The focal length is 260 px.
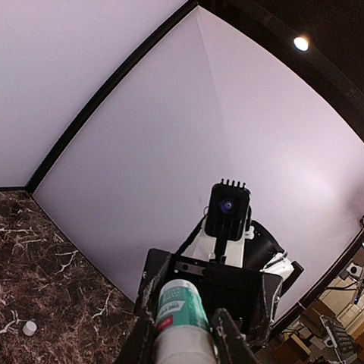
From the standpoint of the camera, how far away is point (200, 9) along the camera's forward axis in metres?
0.832

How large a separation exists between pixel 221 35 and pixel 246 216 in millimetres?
805

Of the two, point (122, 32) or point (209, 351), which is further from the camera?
point (122, 32)

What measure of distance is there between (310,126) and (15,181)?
1034 millimetres

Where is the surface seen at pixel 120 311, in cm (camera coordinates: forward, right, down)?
(69.4, -18.0, 38.3)

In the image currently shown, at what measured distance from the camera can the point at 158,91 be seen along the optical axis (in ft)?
2.789

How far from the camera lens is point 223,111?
820mm

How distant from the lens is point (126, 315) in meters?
0.699

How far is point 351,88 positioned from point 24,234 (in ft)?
9.221

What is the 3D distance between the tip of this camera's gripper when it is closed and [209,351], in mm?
26

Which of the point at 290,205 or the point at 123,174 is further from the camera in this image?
the point at 123,174

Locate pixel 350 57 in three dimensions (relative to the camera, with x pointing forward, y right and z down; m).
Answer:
(1.858, 1.554, -1.145)

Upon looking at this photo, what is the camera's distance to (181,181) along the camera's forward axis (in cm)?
83.5

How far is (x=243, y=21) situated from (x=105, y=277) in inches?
119.33

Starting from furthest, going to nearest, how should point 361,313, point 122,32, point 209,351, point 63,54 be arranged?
point 361,313, point 122,32, point 63,54, point 209,351

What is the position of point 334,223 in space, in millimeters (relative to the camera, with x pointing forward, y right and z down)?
(767, 511, 138)

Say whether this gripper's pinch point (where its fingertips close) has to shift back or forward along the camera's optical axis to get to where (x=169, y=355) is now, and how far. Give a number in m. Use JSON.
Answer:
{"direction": "back", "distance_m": 0.028}

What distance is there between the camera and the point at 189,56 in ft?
2.743

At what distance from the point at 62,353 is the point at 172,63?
901mm

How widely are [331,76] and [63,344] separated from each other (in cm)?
281.5

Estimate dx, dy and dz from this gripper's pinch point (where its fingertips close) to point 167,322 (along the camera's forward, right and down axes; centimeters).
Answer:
(-0.5, -0.7, -0.2)

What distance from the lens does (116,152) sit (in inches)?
34.09

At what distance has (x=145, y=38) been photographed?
0.837 meters

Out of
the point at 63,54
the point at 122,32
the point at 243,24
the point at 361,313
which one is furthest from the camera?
the point at 361,313

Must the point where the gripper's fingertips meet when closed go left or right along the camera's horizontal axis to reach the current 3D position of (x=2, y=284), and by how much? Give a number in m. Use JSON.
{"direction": "left", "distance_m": 0.390}

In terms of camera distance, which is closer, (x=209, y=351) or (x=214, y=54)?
(x=209, y=351)

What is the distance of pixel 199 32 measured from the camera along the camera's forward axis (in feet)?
2.730
